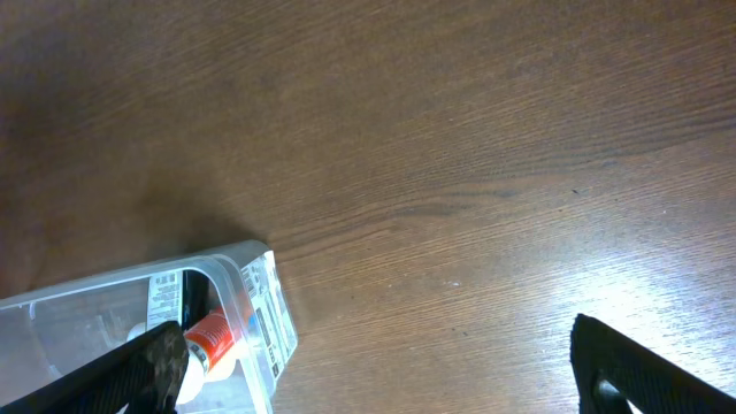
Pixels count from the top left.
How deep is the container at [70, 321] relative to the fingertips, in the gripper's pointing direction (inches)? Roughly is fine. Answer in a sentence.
Moving straight along its axis, the tool tip reaches the level of the container at [70, 321] after 9in.

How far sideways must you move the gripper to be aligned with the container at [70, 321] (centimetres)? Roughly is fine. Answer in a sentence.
To line the gripper up with the container at [70, 321], it needs to move 31cm to the left.

